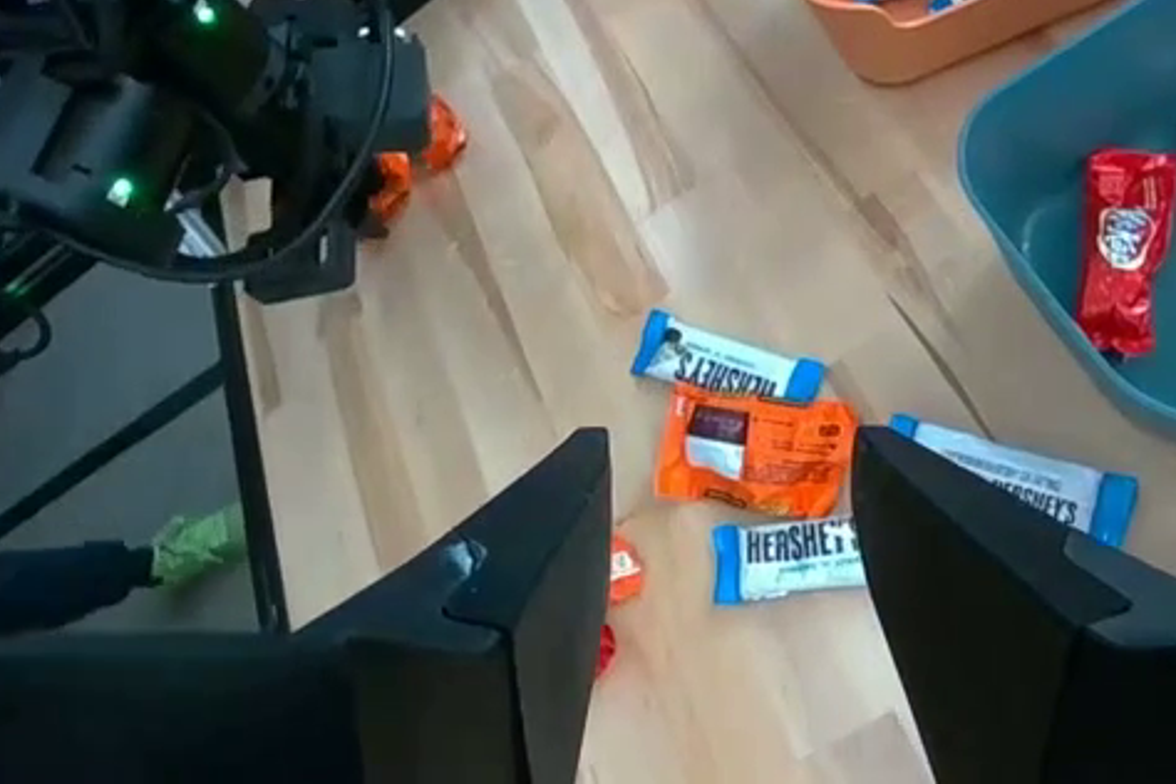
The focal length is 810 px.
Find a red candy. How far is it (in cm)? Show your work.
Position in the image: (1135, 177)
Edge pixels: (1087, 248), (1161, 255)
Size in pixels = sqrt((1161 - 1087)^2 + (255 - 248)^2) = 74 px
Real size: about 2.7 cm
Distance from the camera = focal length * real size / size in pixels = 810 * 2.7 / 74 = 29.6 cm
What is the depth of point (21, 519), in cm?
202.2
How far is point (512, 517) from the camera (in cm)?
7.6
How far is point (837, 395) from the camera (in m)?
0.36
